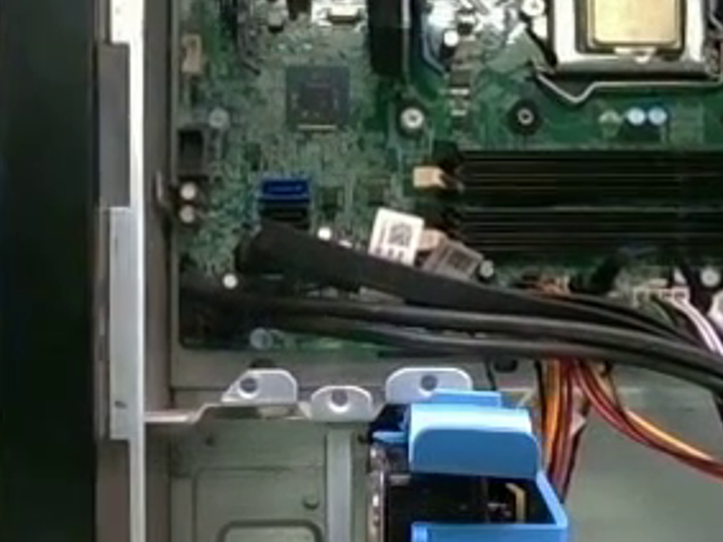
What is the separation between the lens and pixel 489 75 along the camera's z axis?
35.6 cm

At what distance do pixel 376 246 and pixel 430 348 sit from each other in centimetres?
3.2

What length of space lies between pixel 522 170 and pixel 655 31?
6.7 cm

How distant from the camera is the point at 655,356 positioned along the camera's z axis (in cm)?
28.1

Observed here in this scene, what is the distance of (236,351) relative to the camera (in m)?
0.345

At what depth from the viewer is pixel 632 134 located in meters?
0.353

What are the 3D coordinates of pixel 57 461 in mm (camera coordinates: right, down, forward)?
(-56, 35, 184)

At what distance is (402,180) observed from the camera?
35.1cm

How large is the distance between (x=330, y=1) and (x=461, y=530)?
10.54 inches

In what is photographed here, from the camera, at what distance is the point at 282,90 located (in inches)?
13.98

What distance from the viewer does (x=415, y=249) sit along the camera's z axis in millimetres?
282

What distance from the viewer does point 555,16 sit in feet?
1.162

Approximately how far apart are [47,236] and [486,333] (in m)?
0.127

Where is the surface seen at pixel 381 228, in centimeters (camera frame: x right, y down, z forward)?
(0.6, -1.1, 28.1)

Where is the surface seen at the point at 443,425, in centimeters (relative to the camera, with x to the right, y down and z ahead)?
(1.0, 2.0, 12.8)

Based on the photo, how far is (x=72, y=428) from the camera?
0.185m

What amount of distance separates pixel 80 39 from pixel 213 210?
0.510ft

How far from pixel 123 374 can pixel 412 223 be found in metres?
0.110
